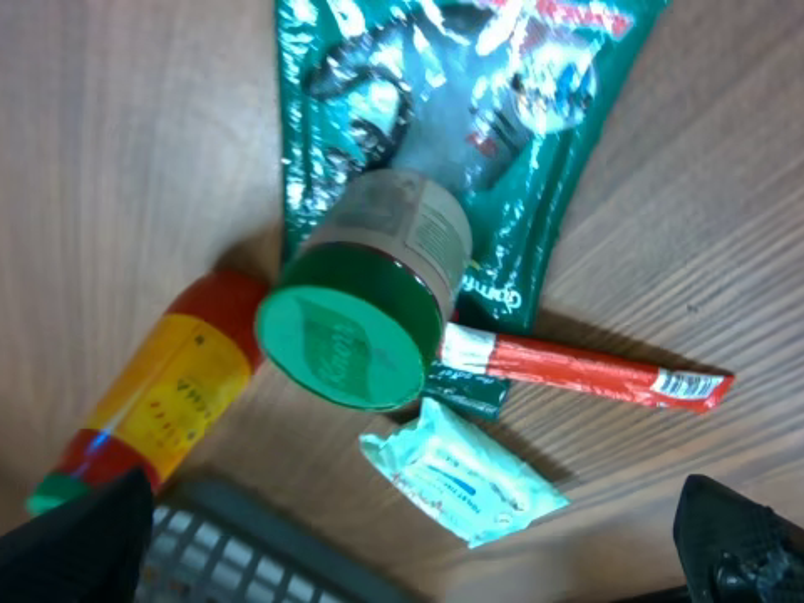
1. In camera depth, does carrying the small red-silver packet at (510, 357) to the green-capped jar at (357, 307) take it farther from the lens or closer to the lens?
closer
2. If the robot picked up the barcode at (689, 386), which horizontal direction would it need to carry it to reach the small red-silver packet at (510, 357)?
left
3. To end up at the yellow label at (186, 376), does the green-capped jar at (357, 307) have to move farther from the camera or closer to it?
farther
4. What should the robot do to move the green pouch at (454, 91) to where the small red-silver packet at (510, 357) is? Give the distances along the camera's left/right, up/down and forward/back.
right by 3.3 centimeters; down by 10.6 centimeters; forward by 7.2 centimeters
